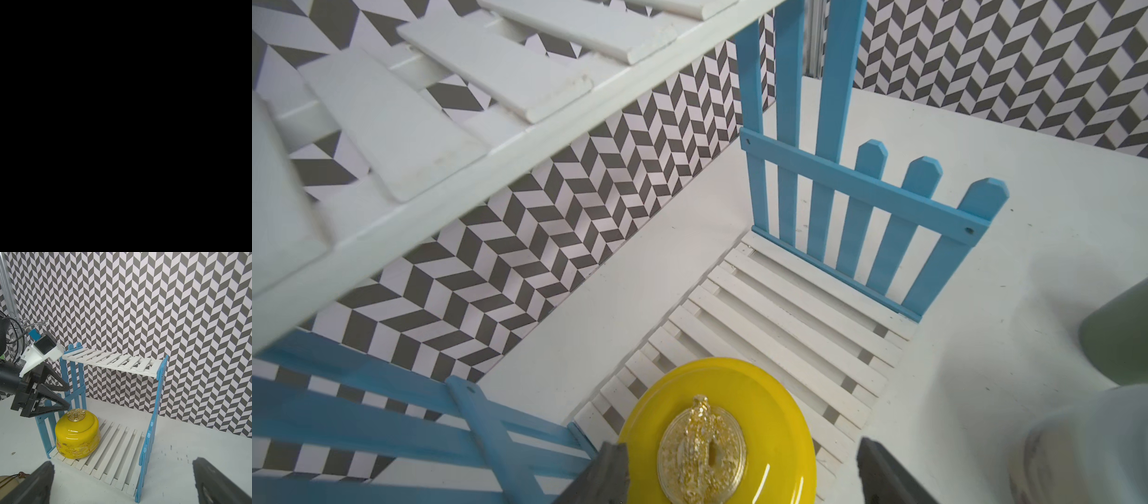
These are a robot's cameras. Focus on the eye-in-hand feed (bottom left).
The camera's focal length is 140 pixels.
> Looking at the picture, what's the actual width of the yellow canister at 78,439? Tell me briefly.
Something like 12.5 cm.
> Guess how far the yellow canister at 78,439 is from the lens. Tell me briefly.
I'd estimate 38.2 cm.
